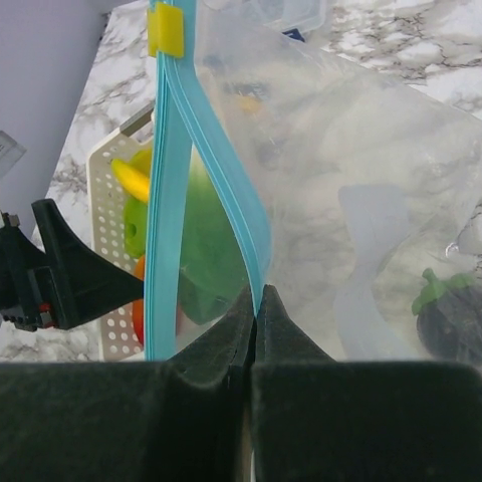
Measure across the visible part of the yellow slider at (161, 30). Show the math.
True size ≈ 1.0 cm
Edges: (148, 30), (183, 30)
Size in the image = 183 − 148 = 35 px
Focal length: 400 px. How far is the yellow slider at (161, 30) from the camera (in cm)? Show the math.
Distance = focal length × true size ÷ size in the image = 400 × 1.0 ÷ 35 = 11.4 cm
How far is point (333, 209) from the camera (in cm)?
39.4
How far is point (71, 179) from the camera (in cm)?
66.6
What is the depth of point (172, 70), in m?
0.120
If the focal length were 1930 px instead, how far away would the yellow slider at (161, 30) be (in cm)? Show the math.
Distance = focal length × true size ÷ size in the image = 1930 × 1.0 ÷ 35 = 55.1 cm
